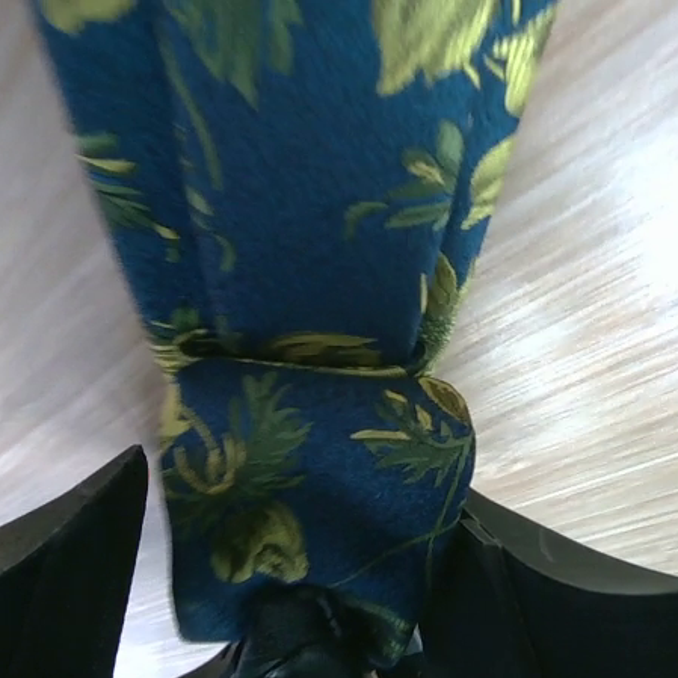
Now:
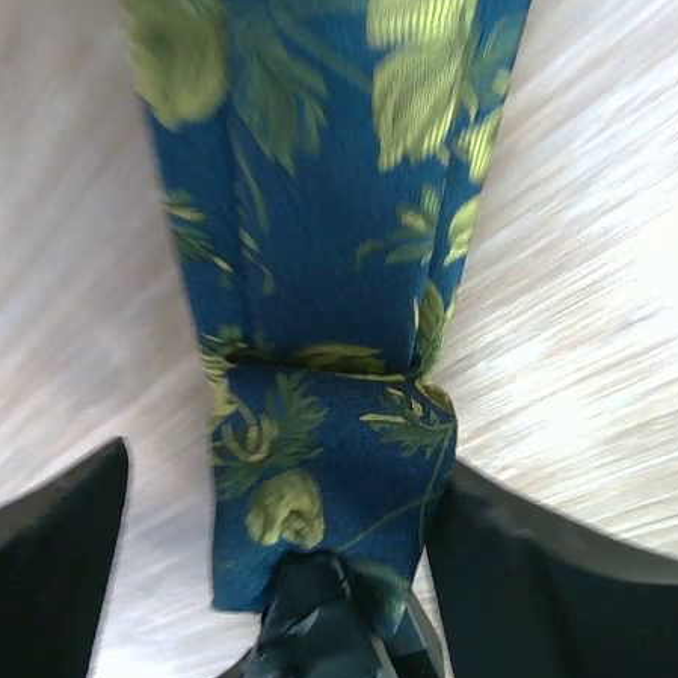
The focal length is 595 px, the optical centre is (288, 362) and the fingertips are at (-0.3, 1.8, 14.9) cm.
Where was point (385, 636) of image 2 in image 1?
[382, 667]
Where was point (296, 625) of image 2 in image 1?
[276, 669]
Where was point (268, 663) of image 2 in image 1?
out of view
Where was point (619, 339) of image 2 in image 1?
[665, 320]
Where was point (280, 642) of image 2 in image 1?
out of view
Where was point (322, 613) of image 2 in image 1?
[306, 656]
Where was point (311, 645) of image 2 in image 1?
out of view
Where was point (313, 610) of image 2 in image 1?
[296, 653]
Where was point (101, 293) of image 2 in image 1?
[20, 272]
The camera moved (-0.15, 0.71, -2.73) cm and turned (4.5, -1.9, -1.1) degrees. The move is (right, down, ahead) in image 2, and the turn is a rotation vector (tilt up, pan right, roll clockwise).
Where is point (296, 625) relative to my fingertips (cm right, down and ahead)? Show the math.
In image 1: (276, 669)
Lens distortion: small
With the camera's turn undone = (276, 669) rotated by (-4.5, 1.9, 1.1) degrees = (289, 731)
Parallax in y = 731 − 625 = 106 px
Pixels from centre = 731 − 362 = 369 px
Depth = (focal length × move down − pixels from centre × move ahead) / parallax = (595 × 0.71 − 369 × (-2.73)) / 106 = (422.45 − (-1007.37)) / 106 = 1429.82 / 106 = 13.5 cm
Right of the camera = (x − centre x) × depth / focal length = (296 − 288) × 13.5 / 595 = 0.2 cm
Down from the camera = (y − centre y) × depth / focal length = (625 − 362) × 13.5 / 595 = 6.0 cm
From the fingertips = (right, down, depth) − fingertips = (0.2, 6.0, 13.5) − (-0.3, 1.8, 14.9) = (0.5, 4.2, -1.4) cm
Between the fingers? maybe
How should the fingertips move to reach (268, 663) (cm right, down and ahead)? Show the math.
In image 1: out of view, so can't triangulate
Estimated depth ≈ 13.6 cm
Right of the camera = (x − centre x) × depth / focal length = (268 − 288) × 13.6 / 595 = -0.5 cm
Down from the camera = (y − centre y) × depth / focal length = (663 − 362) × 13.6 / 595 = 6.9 cm
From the fingertips = (right, down, depth) − fingertips = (-0.5, 6.9, 13.6) − (-0.3, 1.8, 14.9) = (-0.2, 5.1, -1.3) cm
Between the fingers? no
